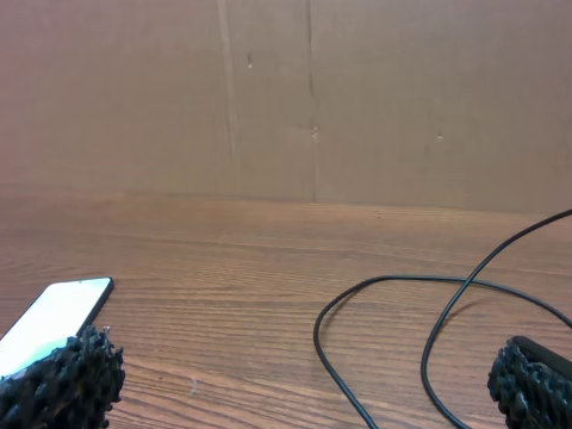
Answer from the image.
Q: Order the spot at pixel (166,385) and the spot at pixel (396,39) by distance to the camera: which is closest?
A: the spot at pixel (166,385)
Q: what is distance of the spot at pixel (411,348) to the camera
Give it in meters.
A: about 0.337 m
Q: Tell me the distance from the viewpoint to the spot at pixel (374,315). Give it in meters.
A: about 0.381 m
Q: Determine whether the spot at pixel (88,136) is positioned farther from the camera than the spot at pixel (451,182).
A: yes
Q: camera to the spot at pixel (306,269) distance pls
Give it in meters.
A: about 0.468 m
